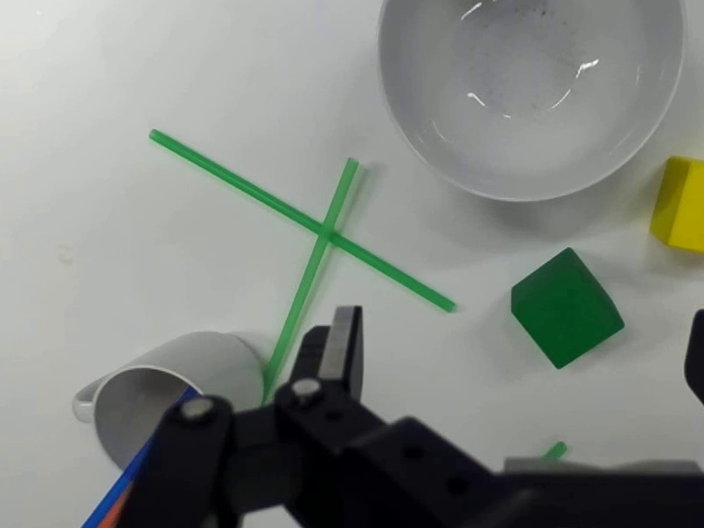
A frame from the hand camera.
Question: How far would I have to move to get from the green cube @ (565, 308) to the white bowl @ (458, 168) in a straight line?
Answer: Approx. 107 mm.

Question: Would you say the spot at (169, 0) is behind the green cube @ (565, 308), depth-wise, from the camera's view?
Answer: Yes.

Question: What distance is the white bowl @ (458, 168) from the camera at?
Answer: Approx. 337 mm.

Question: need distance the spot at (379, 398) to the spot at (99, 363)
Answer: Approx. 236 mm.

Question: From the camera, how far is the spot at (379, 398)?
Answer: Approx. 454 mm.

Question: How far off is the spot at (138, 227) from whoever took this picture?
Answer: Approx. 470 mm.

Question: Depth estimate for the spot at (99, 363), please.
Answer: Approx. 513 mm.

